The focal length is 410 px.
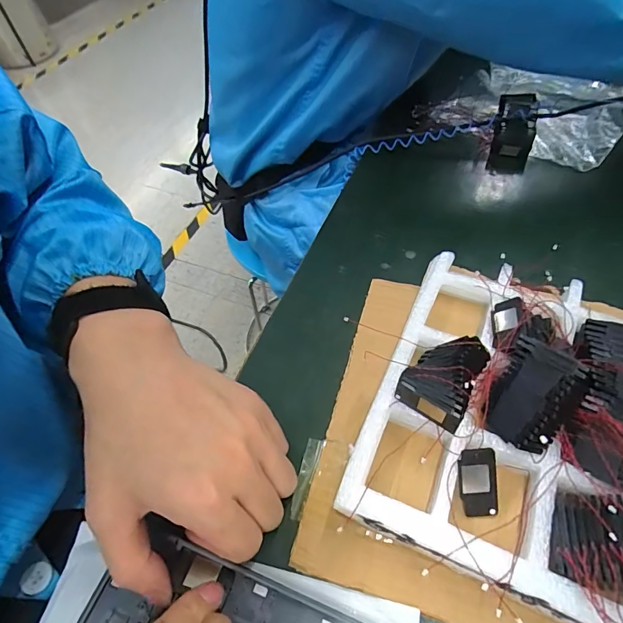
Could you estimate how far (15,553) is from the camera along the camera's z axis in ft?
0.84

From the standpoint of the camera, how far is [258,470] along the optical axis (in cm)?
22.2

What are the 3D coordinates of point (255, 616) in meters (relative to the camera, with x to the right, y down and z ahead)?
(-0.030, 0.162, 0.218)

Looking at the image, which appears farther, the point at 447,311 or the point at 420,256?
the point at 420,256

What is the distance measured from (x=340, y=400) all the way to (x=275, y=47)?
0.35 metres

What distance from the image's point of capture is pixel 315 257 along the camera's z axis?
37.0cm

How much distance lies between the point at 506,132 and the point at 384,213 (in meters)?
0.18

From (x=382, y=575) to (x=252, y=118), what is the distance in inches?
18.54

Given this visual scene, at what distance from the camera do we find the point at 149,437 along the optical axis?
204 millimetres

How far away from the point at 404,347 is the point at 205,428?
5.34 inches

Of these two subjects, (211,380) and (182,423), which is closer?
(182,423)

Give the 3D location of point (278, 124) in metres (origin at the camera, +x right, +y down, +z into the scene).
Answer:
(-0.038, -0.218, 0.477)

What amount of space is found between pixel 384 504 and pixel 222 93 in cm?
48.6

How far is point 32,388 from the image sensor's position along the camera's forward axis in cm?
23.5

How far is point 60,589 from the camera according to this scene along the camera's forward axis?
23.3 cm

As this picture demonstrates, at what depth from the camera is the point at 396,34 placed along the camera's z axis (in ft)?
1.20

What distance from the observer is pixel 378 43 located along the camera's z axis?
387 mm

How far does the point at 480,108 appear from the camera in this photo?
49.0 cm

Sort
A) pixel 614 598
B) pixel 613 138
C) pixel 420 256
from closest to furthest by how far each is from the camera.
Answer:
1. pixel 614 598
2. pixel 420 256
3. pixel 613 138

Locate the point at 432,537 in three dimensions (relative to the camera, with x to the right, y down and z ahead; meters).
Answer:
(0.062, 0.116, 0.210)

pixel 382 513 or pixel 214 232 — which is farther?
pixel 214 232

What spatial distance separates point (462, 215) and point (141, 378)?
334 mm

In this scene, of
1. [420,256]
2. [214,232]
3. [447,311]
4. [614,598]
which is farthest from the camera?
[214,232]
